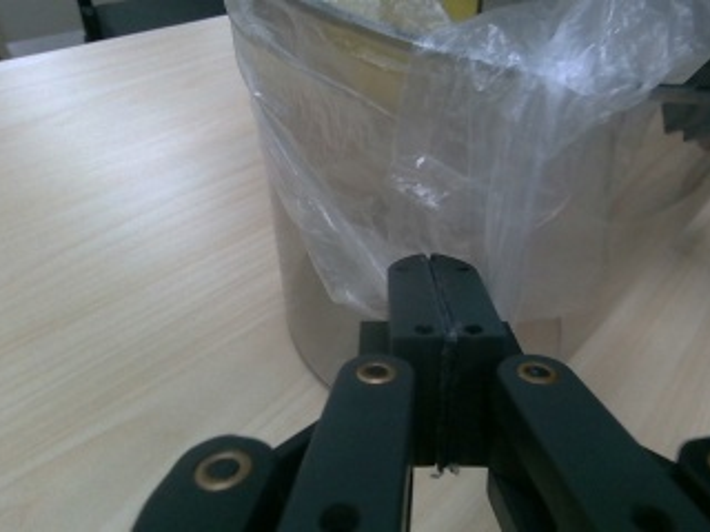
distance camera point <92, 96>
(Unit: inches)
14.3 in from the camera.

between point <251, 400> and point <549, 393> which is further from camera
Point <251, 400> lies farther out.

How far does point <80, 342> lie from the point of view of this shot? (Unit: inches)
Maybe 8.6 in.

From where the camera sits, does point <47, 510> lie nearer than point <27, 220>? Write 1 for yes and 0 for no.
1

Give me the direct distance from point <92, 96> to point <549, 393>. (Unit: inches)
They're about 15.6 in apart.

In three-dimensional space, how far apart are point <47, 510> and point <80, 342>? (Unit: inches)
Somewhere around 2.8 in.

